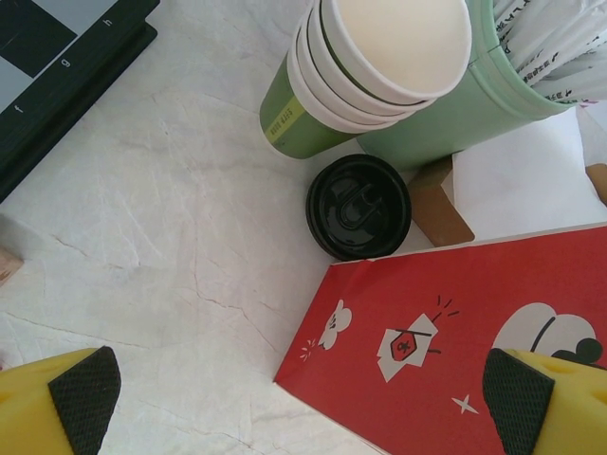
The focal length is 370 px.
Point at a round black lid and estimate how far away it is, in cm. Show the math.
Position in the image: (359, 206)
Edges: (306, 213), (410, 200)
Apparent size = √((410 − 306)² + (213 − 200)²) = 105 px
Actual size ≈ 9.2 cm
Depth = focal length × actual size ÷ apparent size = 370 × 9.2 ÷ 105 = 32.4 cm
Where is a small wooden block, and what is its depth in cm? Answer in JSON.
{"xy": [438, 201], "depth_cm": 32.6}
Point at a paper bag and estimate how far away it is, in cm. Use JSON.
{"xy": [435, 351], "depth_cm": 17.3}
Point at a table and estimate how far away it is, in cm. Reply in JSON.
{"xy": [171, 218], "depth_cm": 27.8}
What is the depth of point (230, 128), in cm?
30.6
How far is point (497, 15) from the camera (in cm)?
21.4
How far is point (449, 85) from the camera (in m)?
0.191
